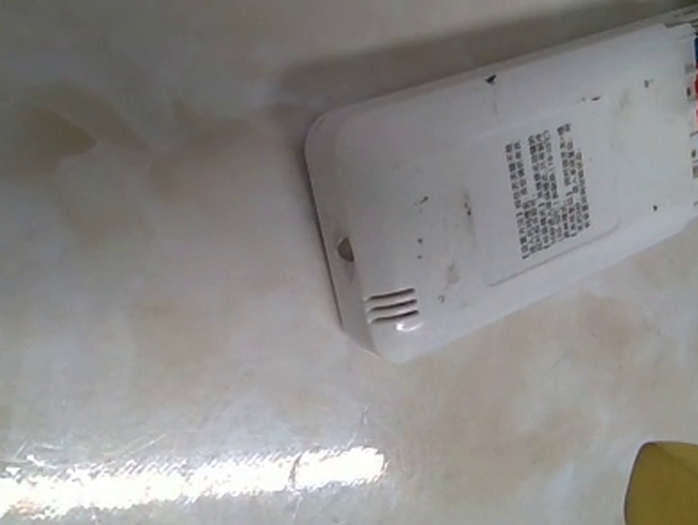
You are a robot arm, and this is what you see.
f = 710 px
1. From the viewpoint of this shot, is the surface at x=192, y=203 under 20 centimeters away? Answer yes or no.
yes
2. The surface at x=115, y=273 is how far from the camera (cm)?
13.0 centimeters
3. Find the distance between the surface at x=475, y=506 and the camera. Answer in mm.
187 millimeters
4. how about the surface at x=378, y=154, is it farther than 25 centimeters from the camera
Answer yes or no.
no
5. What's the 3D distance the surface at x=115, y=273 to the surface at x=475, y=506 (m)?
0.112 meters
